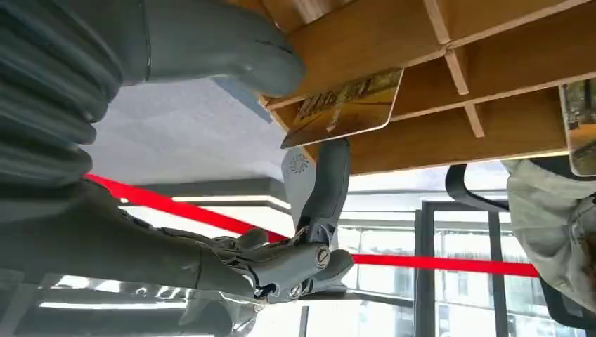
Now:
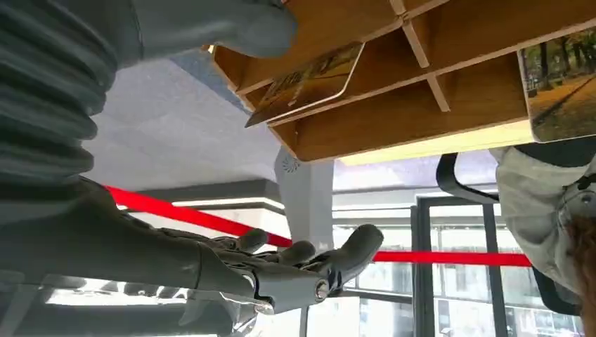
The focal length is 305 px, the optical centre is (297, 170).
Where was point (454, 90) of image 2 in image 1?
[490, 117]
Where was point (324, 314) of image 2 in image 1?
[324, 314]
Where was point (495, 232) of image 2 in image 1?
[499, 239]
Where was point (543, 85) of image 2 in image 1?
[585, 118]
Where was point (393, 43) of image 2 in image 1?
[429, 67]
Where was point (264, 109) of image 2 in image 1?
[300, 130]
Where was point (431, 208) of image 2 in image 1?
[436, 213]
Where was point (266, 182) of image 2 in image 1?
[271, 181]
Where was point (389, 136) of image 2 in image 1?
[420, 157]
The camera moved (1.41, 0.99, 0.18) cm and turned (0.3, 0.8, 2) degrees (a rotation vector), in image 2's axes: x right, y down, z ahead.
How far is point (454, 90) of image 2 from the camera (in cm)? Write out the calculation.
Match in image 1: (490, 117)
Lens distortion: small
With the camera's turn undone = (490, 117) rotated by (-0.3, -0.8, -2) degrees = (482, 113)
Parallax in x = 482 - 454 = 28 px
Pixels from centre = 482 - 297 = 185 px
Depth = (focal length * move right - pixels from centre * move ahead) / parallax = (305 * 1.41 - 185 * 0.18) / 28 = (430.05 - 33.3) / 28 = 396.75 / 28 = 14.2 cm
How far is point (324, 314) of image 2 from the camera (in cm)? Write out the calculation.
Match in image 1: (324, 314)
Lens distortion: small
With the camera's turn undone = (324, 314) rotated by (-0.3, -0.8, -2) degrees = (325, 315)
Parallax in x = 325 - 324 = 1 px, too small to triangulate
Estimated depth: about 329.5 cm
